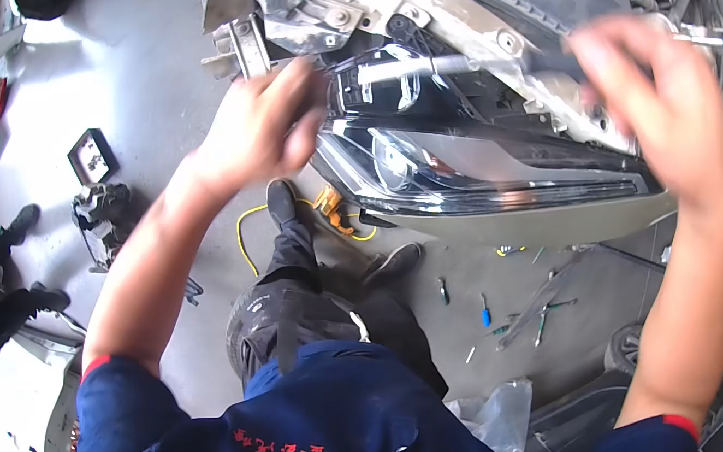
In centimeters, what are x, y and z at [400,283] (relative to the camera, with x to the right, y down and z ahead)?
(16.1, 23.6, 136.0)

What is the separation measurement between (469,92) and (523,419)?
176.2 cm

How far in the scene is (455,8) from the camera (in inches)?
12.55

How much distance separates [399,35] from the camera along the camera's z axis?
1.152ft

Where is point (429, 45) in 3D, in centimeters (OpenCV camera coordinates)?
(7.3, -21.9, 35.4)

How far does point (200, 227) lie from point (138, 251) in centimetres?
6.5

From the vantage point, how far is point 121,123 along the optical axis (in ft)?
3.558

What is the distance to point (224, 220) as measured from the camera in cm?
122.7

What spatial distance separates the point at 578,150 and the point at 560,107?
6.4 cm

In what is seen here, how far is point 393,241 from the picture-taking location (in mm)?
1400

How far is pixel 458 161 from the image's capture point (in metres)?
0.508

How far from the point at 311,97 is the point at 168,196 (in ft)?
0.500

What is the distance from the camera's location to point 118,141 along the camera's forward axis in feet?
3.586

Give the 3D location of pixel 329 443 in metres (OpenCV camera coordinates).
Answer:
(-0.029, 0.163, 0.215)

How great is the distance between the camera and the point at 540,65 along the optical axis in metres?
0.154

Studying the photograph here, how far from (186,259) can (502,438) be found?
167.2 cm

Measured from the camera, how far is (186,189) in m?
0.261
